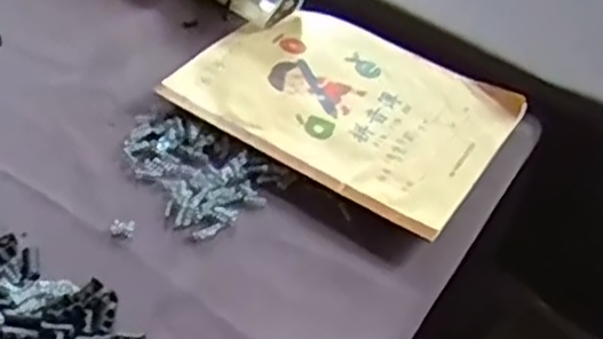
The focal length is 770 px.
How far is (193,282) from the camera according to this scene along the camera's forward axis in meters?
0.426

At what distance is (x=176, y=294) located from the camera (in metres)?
0.419

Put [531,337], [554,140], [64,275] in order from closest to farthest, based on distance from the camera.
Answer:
1. [64,275]
2. [554,140]
3. [531,337]

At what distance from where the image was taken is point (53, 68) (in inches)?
21.00

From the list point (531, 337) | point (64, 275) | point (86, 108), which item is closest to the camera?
point (64, 275)

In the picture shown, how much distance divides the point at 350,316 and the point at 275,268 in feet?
0.171

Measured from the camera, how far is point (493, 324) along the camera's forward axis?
81.2cm

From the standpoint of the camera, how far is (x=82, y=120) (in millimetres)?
504

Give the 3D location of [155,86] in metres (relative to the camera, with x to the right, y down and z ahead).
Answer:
(-0.098, -0.055, 0.515)

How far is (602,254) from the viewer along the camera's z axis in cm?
62.0

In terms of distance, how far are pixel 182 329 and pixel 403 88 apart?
0.234 meters

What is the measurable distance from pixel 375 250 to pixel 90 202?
0.567 ft

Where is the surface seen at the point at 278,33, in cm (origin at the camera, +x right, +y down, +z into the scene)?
(-1.7, -9.8, 56.1)

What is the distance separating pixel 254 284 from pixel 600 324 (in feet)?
1.276

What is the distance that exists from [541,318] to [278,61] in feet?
1.392

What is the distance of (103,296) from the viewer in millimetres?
409

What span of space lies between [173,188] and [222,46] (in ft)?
0.453

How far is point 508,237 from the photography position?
2.189ft

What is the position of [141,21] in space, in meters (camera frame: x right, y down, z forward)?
(-0.118, -0.109, 0.568)

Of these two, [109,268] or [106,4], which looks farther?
[106,4]

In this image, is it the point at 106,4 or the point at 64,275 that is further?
the point at 106,4

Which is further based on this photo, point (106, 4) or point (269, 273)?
point (106, 4)

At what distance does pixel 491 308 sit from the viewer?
31.64 inches
